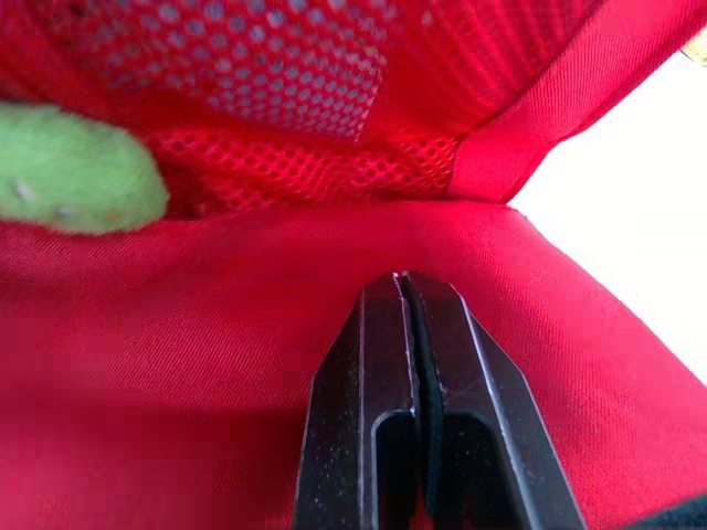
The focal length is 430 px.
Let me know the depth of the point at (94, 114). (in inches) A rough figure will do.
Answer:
3 in
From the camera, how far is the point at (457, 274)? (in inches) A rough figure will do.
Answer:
4 in
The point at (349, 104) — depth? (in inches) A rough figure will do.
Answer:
4 in
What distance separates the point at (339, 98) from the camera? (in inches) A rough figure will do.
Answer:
4 in
